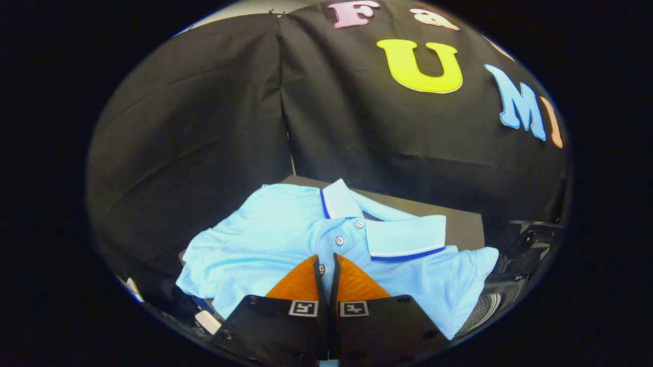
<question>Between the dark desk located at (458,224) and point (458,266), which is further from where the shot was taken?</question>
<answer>Between point (458,266) and the dark desk located at (458,224), the more distant from the lens is the dark desk located at (458,224).</answer>
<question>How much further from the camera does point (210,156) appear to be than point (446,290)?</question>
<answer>From the viewpoint, point (210,156) is farther than point (446,290) by approximately 38.5 cm.</answer>
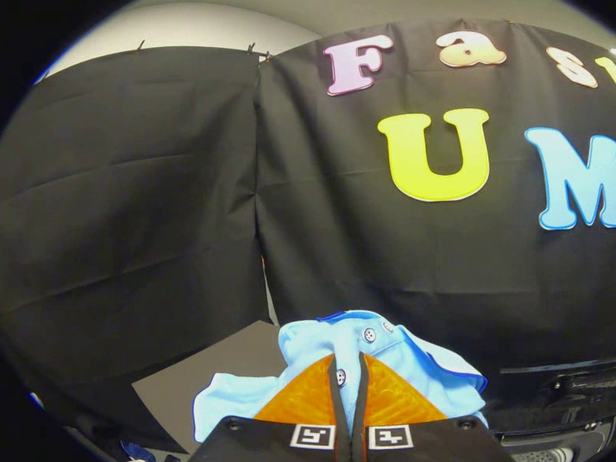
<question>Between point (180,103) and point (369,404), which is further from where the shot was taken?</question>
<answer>Between point (369,404) and point (180,103), the more distant from the lens is point (180,103).</answer>
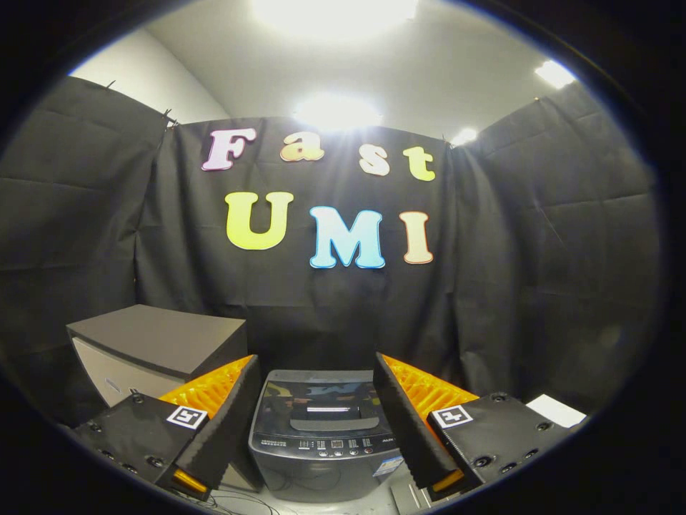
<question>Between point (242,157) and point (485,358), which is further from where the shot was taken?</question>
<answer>Between point (485,358) and point (242,157), the more distant from the lens is point (242,157).</answer>
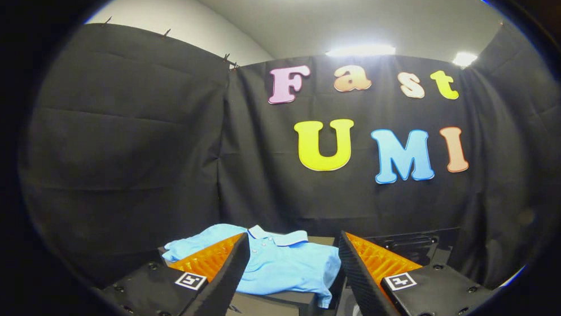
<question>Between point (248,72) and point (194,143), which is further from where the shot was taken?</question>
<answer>Between point (194,143) and point (248,72), the more distant from the lens is point (248,72).</answer>
